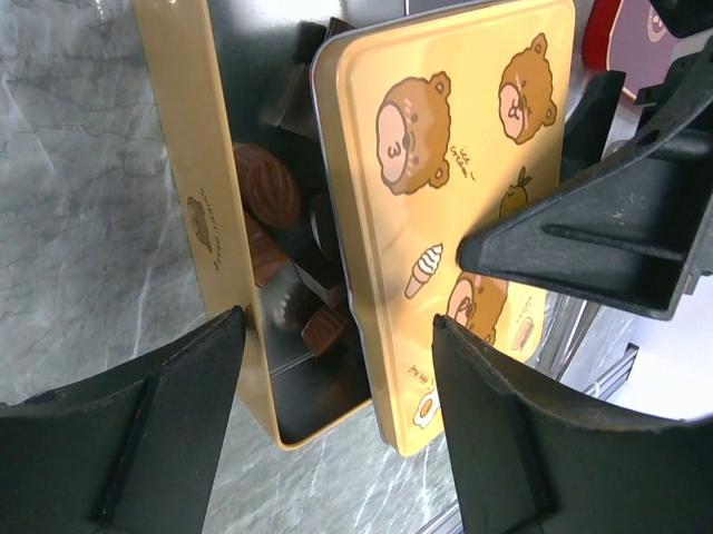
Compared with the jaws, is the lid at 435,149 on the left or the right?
I'd say right.
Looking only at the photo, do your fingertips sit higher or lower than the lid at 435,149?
The fingertips are lower in the photo.
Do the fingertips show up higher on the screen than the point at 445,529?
Yes.
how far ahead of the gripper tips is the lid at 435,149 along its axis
Around 4.9 centimetres to go.
